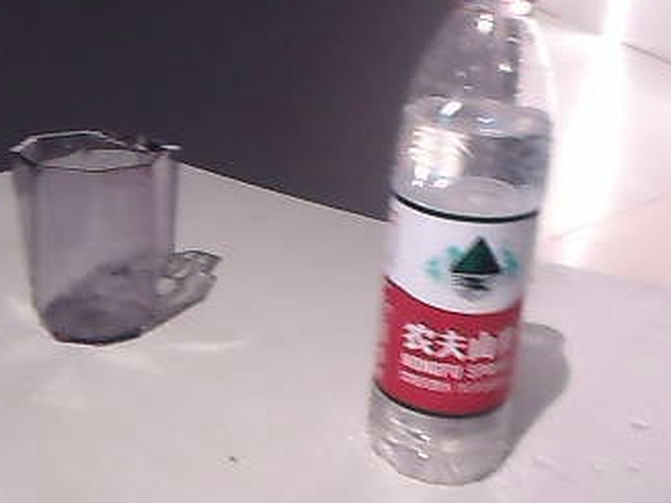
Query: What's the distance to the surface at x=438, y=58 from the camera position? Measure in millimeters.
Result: About 372 mm.
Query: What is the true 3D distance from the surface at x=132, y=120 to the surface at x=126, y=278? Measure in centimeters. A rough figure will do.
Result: Estimated: 121 cm.
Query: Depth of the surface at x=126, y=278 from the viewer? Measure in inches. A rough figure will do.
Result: It's about 20 in away.
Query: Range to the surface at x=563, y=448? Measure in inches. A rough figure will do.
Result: 18 in from the camera.
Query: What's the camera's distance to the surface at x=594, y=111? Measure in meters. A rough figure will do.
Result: About 5.02 m from the camera.
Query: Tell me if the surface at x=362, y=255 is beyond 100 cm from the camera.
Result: No
